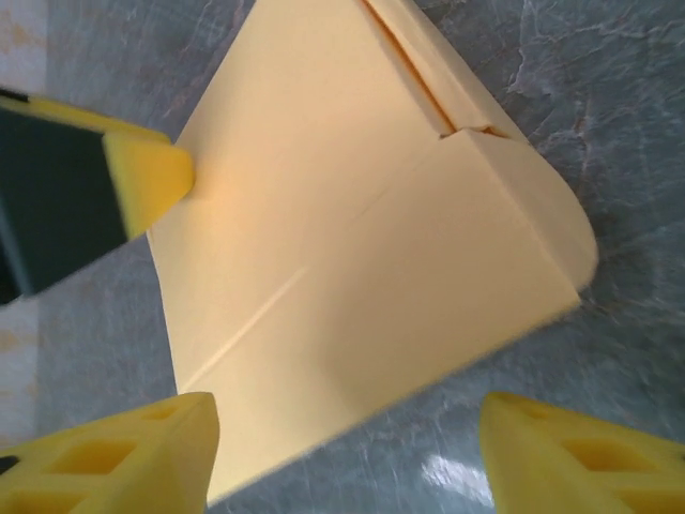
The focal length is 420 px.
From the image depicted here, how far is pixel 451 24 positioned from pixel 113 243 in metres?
0.135

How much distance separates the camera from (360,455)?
16.2cm

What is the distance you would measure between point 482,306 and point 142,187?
0.377 ft

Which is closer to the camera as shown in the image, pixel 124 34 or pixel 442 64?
pixel 442 64

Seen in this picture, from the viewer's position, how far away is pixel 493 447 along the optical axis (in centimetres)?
8.5

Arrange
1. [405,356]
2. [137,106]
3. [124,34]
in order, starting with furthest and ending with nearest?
[124,34], [137,106], [405,356]

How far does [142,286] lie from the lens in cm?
30.9

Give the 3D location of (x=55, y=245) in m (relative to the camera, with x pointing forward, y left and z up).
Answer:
(0.129, 0.091, 0.002)

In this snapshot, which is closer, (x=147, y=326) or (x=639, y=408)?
(x=639, y=408)

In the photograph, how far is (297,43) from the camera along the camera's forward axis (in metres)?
0.129

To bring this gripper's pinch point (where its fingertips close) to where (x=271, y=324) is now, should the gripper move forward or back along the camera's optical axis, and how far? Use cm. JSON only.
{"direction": "forward", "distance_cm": 3.3}

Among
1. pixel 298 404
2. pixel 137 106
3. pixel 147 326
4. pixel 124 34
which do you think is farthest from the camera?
pixel 124 34

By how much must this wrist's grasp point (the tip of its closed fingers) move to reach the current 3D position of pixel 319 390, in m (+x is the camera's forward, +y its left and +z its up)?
(0.018, 0.008, -0.001)

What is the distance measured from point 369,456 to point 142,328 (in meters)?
0.218

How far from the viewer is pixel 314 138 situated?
0.120 m

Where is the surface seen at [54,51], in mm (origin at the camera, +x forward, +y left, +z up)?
(513, 362, 249)

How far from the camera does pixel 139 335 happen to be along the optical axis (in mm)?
309

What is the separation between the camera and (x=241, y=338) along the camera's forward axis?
5.39 inches

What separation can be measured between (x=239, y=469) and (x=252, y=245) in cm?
7.2

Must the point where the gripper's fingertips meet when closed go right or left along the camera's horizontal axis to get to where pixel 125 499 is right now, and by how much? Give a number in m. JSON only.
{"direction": "left", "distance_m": 0.031}

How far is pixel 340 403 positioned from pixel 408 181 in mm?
58

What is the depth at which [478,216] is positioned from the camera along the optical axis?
0.276 ft

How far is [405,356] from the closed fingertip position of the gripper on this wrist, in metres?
0.018

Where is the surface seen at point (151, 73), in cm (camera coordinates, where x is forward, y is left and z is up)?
(30.8, 14.5, 13.4)

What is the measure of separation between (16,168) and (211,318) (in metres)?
0.073

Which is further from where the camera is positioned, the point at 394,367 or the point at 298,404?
the point at 298,404

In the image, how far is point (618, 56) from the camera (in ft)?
0.351
